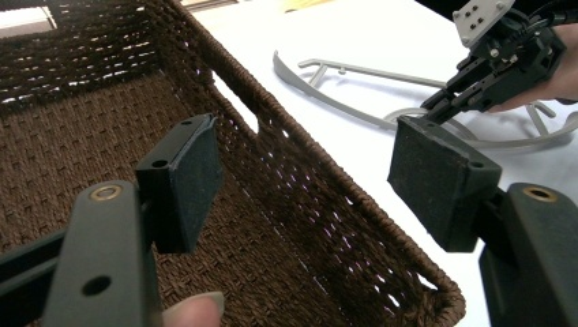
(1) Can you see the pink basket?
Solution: no
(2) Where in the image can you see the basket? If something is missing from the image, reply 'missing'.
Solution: (x=327, y=205)
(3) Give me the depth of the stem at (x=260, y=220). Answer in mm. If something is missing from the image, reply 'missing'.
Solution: missing
